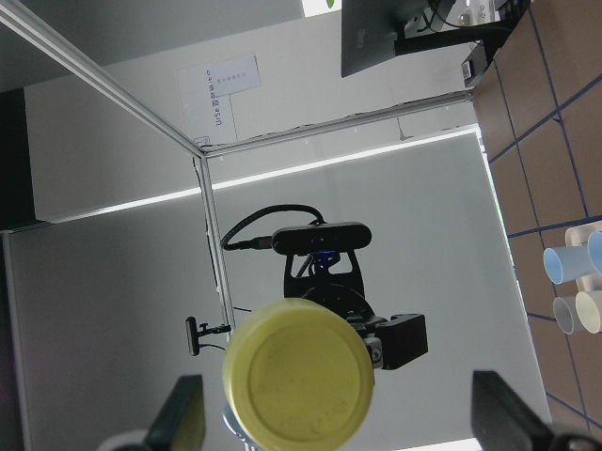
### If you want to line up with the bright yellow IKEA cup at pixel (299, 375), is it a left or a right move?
Left, as far as I can tell.

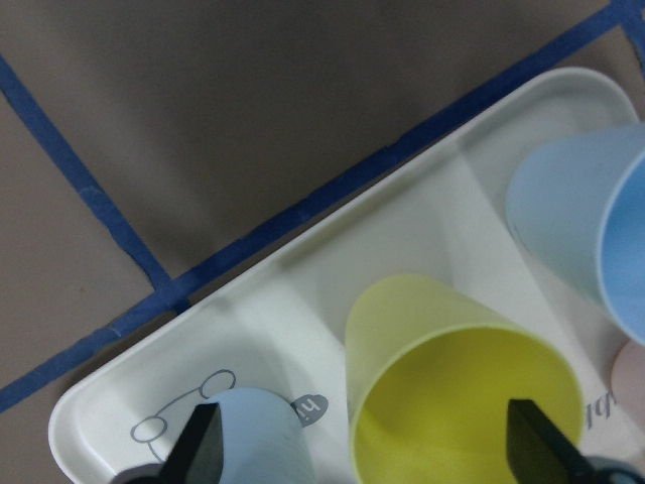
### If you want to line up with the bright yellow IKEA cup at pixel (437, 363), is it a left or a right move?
Right, as far as I can tell.

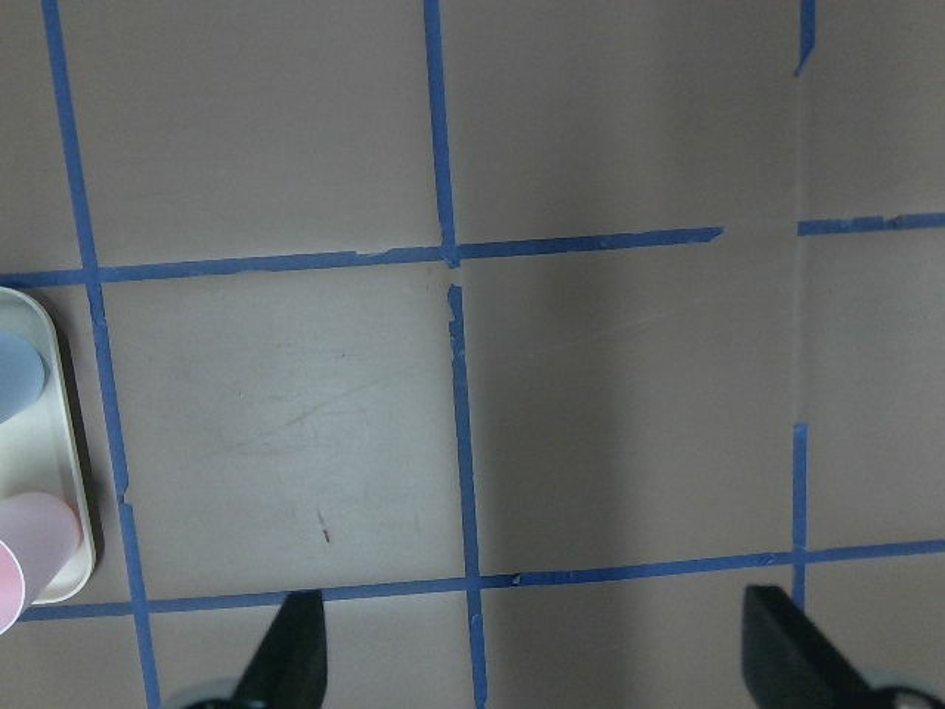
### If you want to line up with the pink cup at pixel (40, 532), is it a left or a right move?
Left, as far as I can tell.

